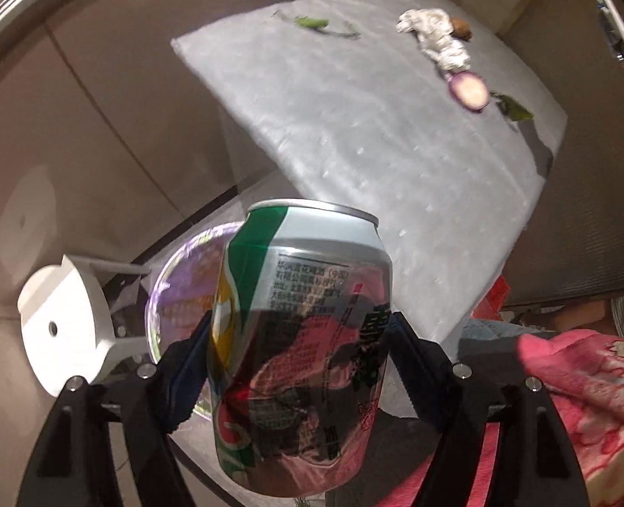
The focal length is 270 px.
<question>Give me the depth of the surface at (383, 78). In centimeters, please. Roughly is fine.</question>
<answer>About 22 cm.</answer>
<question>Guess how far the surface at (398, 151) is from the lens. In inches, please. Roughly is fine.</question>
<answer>About 8 in.</answer>
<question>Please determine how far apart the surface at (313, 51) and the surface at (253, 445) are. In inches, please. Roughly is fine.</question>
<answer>About 12 in.</answer>
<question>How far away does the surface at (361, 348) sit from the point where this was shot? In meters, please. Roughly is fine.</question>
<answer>About 0.09 m.</answer>
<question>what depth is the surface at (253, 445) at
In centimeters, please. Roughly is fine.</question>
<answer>About 7 cm.</answer>
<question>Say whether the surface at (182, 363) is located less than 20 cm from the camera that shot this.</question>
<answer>Yes.</answer>
